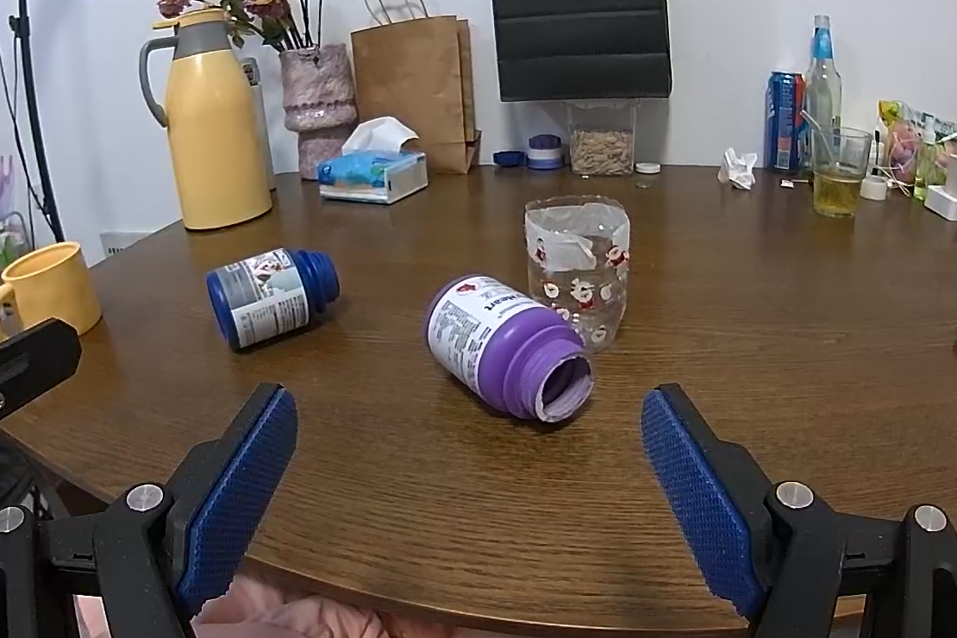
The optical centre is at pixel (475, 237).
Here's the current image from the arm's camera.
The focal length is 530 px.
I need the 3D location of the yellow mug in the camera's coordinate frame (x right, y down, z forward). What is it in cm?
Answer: (-38.8, 3.6, 37.4)
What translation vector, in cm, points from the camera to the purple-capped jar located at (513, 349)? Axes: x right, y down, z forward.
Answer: (2.2, 5.4, 26.5)
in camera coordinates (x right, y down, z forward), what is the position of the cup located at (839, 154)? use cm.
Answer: (46.3, -11.2, 53.9)
